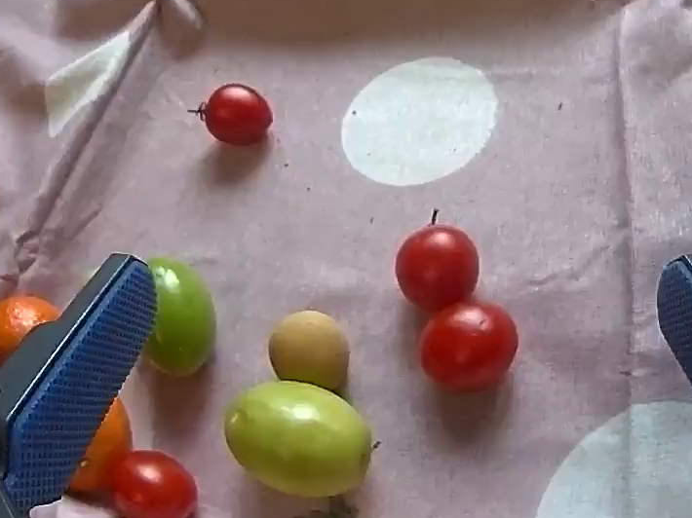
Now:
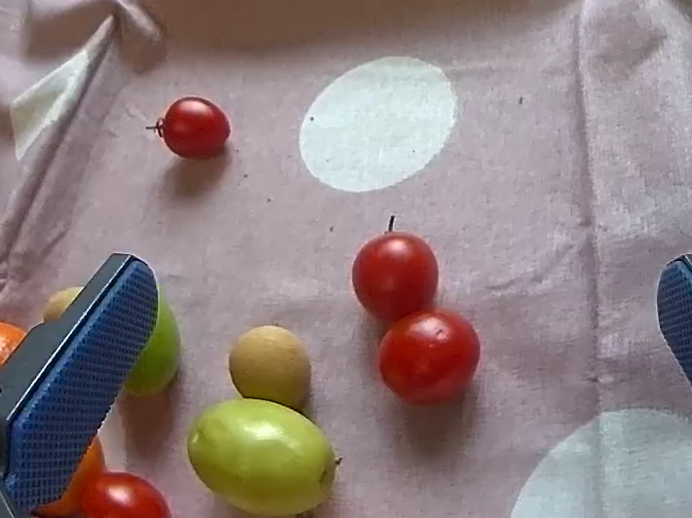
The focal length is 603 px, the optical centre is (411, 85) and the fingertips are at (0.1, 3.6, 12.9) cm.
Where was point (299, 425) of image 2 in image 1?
[339, 408]
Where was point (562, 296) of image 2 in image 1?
[598, 293]
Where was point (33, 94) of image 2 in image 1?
[70, 73]
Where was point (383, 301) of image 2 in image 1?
[425, 291]
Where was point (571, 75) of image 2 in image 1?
[611, 84]
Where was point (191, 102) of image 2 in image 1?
[234, 89]
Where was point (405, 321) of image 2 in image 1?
[447, 311]
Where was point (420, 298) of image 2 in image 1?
[462, 289]
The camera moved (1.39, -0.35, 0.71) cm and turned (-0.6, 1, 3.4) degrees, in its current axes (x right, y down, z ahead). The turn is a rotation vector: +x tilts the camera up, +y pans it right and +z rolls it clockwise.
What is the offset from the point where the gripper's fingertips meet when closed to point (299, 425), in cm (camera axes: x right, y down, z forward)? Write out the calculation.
In image 1: (339, 408)
Lens distortion: too large to triangulate
Estimated depth ≈ 14.9 cm
Right of the camera ≈ -3.2 cm
Down from the camera ≈ 9.6 cm
Offset = (right, down, depth) - fingertips = (-3.2, 9.6, 14.9) - (0.1, 3.6, 12.9) = (-3.3, 6.0, 2.0) cm
Between the fingers? no
